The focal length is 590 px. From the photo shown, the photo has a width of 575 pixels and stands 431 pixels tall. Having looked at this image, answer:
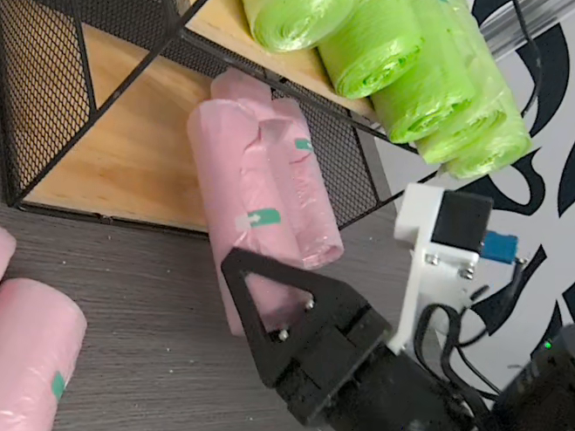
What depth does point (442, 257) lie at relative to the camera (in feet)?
1.09

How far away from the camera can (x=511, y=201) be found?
2.643 feet

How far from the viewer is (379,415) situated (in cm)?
30.2

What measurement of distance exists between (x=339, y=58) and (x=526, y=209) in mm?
530

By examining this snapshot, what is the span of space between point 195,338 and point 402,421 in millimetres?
169

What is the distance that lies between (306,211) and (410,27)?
20.6 centimetres

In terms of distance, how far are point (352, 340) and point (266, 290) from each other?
0.190ft

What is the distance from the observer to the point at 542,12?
2.695ft

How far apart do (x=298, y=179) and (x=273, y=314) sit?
0.669ft

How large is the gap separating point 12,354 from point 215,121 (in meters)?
0.20

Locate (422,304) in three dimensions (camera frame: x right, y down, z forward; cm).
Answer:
(7.3, 4.9, 34.6)

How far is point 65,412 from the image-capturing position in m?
0.31

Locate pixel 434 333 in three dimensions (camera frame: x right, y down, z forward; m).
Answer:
(0.078, 0.063, 0.343)

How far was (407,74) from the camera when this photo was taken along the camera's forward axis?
0.36 m

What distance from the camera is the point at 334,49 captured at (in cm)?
33.8

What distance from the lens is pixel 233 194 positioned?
378 millimetres

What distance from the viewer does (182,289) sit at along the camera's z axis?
0.43m

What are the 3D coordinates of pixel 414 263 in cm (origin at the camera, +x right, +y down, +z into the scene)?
(6.6, 2.5, 33.4)
